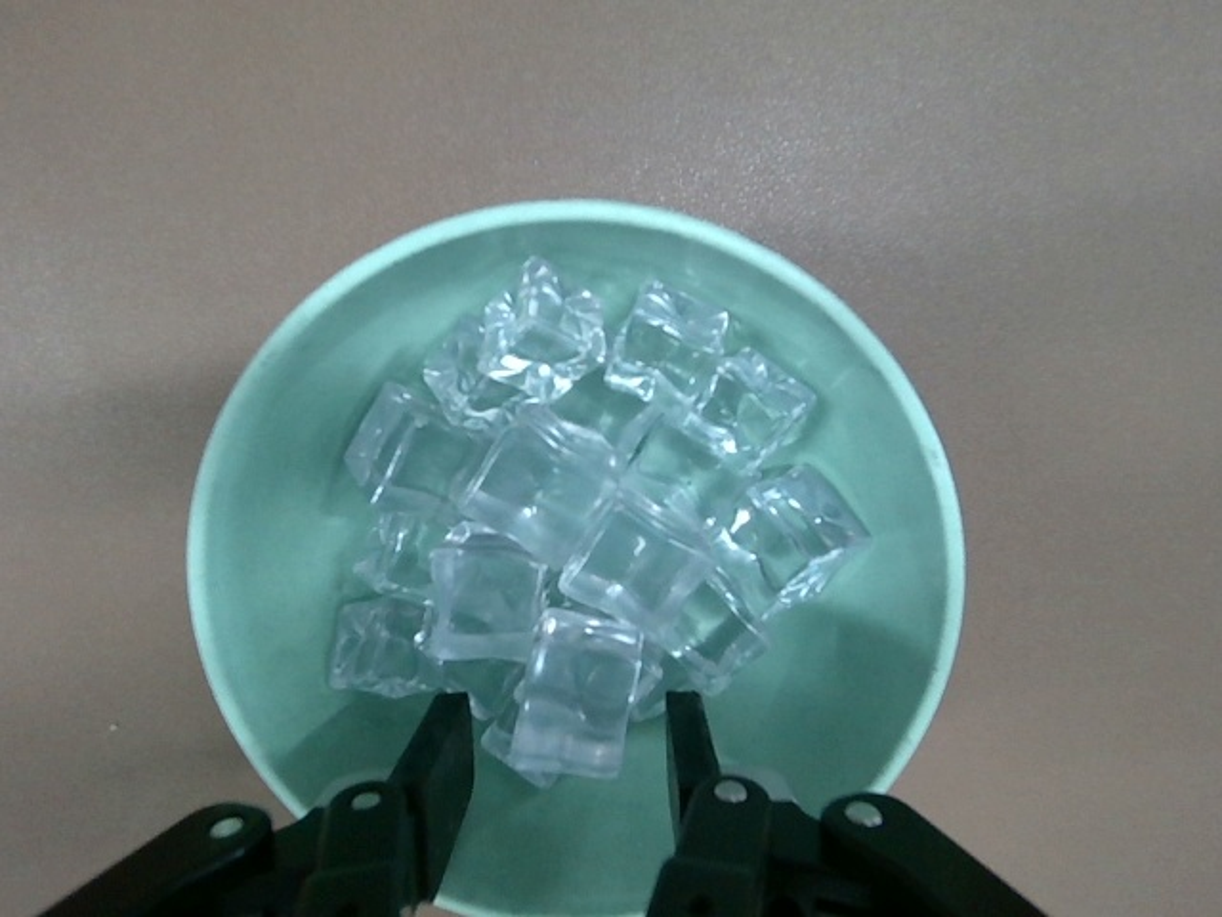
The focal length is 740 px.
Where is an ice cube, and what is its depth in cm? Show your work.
Location: (545, 339)
Edge pixels: (492, 302), (589, 369)
Size in the image = sqrt((589 - 492)^2 + (369 - 302)^2) = 118 px
Real size: about 2.2 cm
Distance = focal length * real size / size in the image = 740 * 2.2 / 118 = 13.8 cm
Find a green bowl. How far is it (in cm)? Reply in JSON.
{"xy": [829, 715], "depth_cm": 14.4}
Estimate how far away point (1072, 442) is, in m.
0.174
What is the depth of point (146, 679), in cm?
19.0
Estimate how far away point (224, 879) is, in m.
0.100
